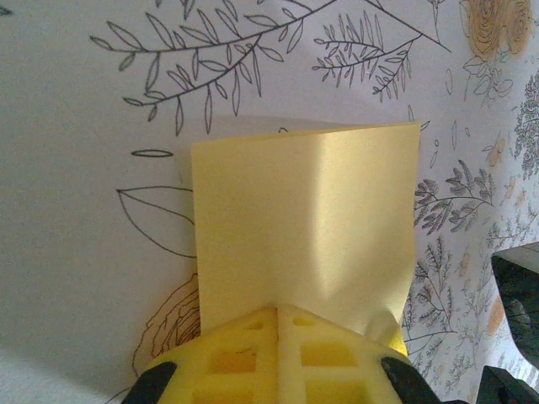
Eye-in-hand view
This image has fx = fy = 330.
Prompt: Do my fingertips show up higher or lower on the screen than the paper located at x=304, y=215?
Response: Lower.

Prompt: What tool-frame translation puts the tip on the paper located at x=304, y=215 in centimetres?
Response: Right by 0.7 centimeters, up by 2.9 centimeters and forward by 1.1 centimeters.

